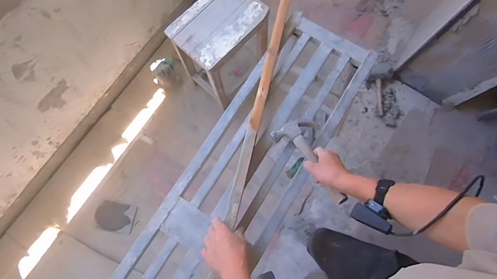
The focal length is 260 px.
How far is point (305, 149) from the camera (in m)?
0.631
